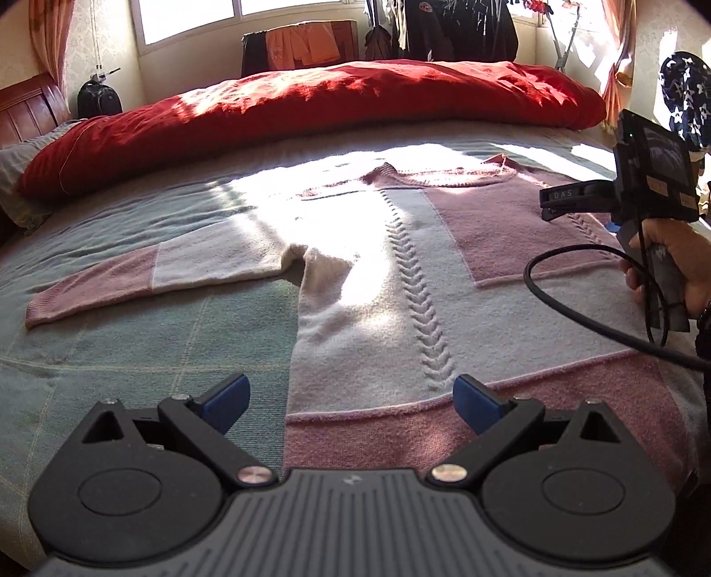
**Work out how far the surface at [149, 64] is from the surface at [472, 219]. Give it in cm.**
It's about 269.3 centimeters.

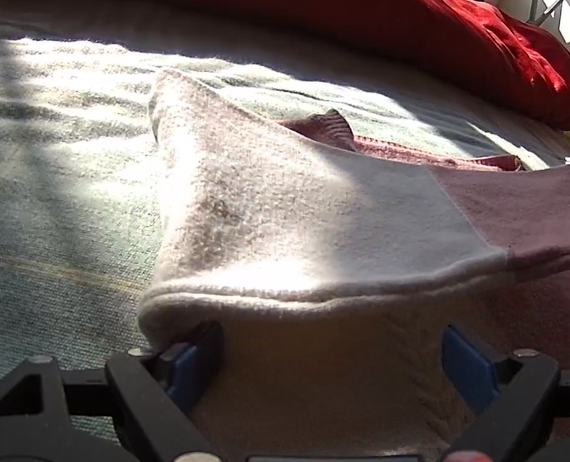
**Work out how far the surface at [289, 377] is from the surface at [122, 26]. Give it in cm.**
It's about 40.3 centimeters.

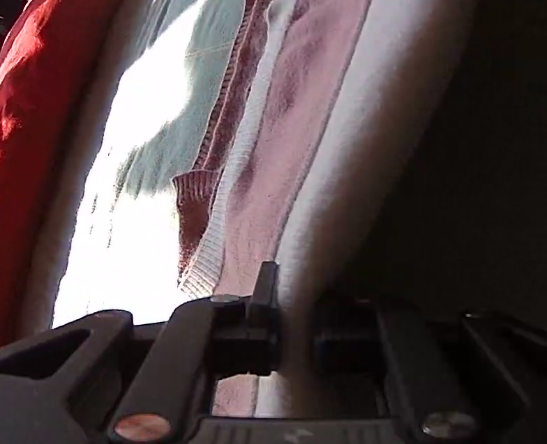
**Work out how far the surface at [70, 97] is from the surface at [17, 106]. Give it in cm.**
It's about 9.2 centimeters.

